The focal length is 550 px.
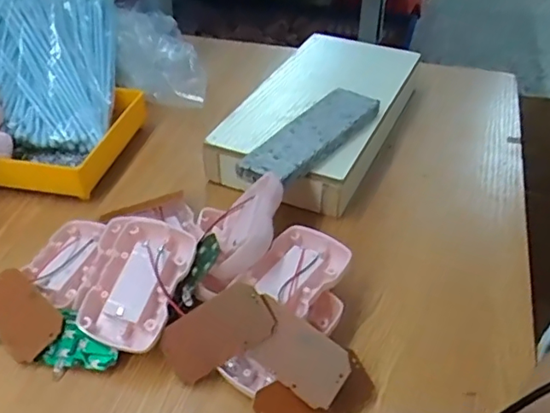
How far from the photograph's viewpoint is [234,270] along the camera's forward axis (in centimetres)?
37.2

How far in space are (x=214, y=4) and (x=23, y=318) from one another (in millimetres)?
1292

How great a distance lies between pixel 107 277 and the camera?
37.0 cm

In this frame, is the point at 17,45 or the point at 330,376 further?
the point at 17,45

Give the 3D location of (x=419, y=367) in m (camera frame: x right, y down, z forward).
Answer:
(0.095, 0.106, 0.362)

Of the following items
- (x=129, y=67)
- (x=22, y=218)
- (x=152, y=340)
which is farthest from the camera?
(x=129, y=67)

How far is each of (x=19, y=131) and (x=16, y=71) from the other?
6.6 centimetres

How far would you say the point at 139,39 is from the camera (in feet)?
2.05

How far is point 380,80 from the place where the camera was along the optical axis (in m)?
0.65

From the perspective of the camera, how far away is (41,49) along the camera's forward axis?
54.0 cm

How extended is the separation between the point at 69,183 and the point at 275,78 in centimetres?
23.2

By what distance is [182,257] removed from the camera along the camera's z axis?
0.38m

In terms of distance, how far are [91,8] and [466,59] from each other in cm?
245.3

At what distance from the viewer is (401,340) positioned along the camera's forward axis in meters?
0.38

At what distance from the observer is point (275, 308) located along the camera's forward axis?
1.109ft

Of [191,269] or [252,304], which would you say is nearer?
[252,304]

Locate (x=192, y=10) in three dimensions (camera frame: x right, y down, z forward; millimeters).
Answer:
(-229, -543, 1526)

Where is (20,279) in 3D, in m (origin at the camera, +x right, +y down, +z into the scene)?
(-0.181, 0.052, 0.391)

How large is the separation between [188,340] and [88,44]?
360 millimetres

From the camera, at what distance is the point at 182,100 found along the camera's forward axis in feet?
1.89

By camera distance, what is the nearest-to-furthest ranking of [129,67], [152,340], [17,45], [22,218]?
[152,340] < [22,218] < [17,45] < [129,67]

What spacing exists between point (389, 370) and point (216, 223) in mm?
167

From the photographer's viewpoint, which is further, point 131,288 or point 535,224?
point 535,224
